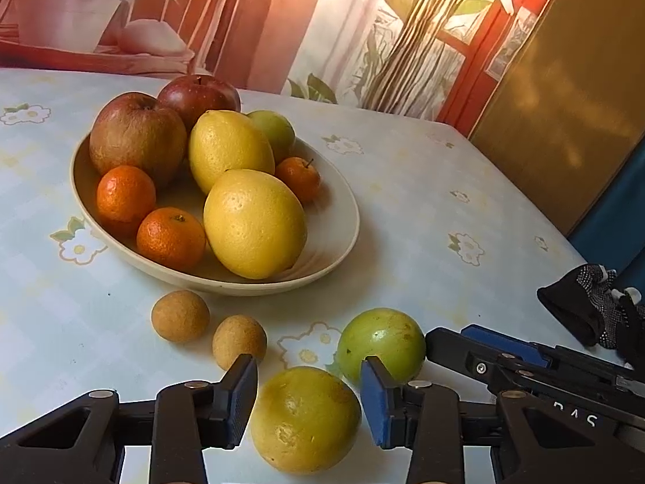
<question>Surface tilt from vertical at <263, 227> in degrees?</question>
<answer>41 degrees</answer>
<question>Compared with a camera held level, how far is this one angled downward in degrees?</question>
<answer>37 degrees</answer>
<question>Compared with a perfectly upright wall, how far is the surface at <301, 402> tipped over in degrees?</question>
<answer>64 degrees</answer>
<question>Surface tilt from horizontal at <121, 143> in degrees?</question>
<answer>65 degrees</answer>
